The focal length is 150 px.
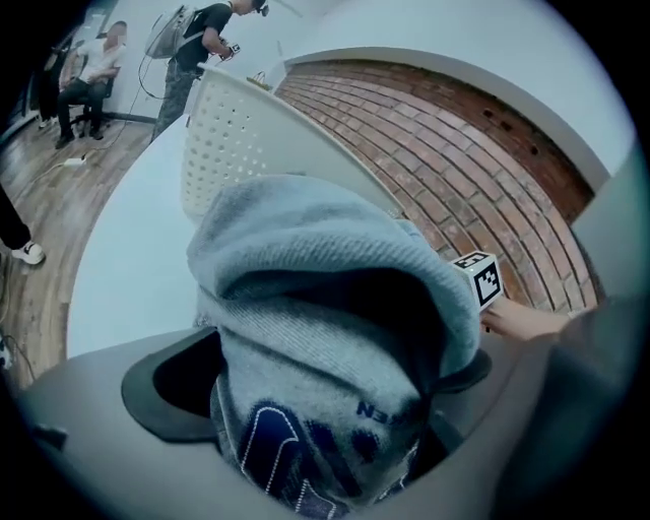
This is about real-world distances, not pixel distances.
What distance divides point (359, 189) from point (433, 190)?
0.387m

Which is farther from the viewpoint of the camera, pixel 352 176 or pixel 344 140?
pixel 344 140

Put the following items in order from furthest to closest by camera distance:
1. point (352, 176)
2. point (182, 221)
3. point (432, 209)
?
point (432, 209), point (182, 221), point (352, 176)

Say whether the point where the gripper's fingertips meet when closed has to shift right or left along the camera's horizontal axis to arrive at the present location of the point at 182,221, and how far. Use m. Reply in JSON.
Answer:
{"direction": "left", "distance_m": 0.264}

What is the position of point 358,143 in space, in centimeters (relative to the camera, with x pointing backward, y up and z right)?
(-58.9, 51.0, 15.5)

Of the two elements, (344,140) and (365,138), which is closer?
(365,138)

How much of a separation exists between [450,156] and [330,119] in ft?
2.265

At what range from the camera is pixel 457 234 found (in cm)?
35.9

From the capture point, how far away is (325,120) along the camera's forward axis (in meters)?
0.731

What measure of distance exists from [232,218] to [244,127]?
8.0cm

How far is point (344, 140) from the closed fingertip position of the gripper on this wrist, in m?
0.818

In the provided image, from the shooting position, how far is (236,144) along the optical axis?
101mm

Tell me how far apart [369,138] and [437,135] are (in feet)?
0.920

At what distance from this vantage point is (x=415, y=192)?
0.440 meters

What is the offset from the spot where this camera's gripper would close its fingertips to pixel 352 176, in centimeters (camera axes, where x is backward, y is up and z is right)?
(-5.9, 15.0, 2.7)

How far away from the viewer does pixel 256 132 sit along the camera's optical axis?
98 millimetres

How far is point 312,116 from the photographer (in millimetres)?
813

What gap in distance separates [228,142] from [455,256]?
0.539 m

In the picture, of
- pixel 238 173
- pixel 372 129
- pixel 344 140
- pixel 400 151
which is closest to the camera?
pixel 238 173

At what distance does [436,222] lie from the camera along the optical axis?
40.1 cm

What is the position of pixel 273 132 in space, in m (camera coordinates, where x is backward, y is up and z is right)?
(-0.103, 0.103, -0.041)

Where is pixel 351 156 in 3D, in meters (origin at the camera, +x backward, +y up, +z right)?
(-0.145, 0.106, 0.030)

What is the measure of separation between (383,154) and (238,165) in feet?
1.952

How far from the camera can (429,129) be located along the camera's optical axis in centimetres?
38.8

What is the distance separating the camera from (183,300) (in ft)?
0.575

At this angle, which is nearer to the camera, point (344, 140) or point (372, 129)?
point (372, 129)
